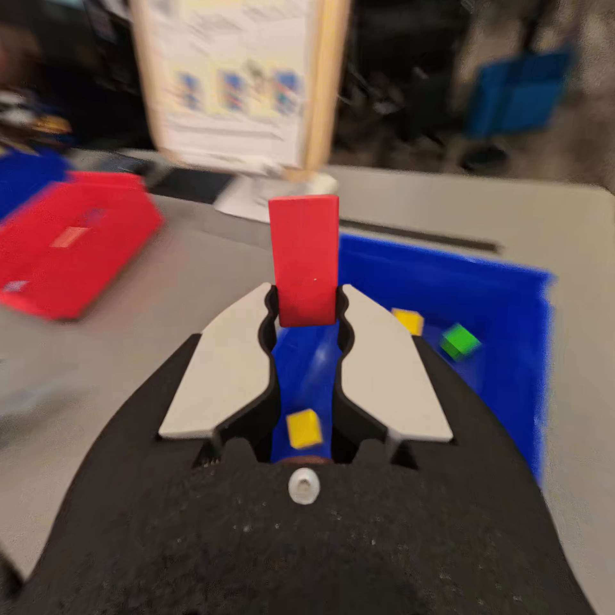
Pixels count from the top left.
Along the camera's viewing axis, the red bin at (76, 246) is 0.428 m out.
Taking depth into account, the blue bin at (466, 286) and the spot at (463, 382) are 0.249 m apart.
Out of the green cube at (461, 341) and the board at (233, 83), closest to the camera is the green cube.
Relative to the camera, the spot at (431, 508) sits at a depth of 0.046 m.
A straight line from the yellow cube at (304, 429) to the spot at (37, 488) would be 0.345 m long.
The blue bin at (466, 286) has a depth from the camera of 0.283 m.
In camera coordinates, the spot at (506, 321) has a depth of 0.273 m.
The direct distance between the board at (233, 83) and the green cube at (461, 341) works out to 0.449 m.
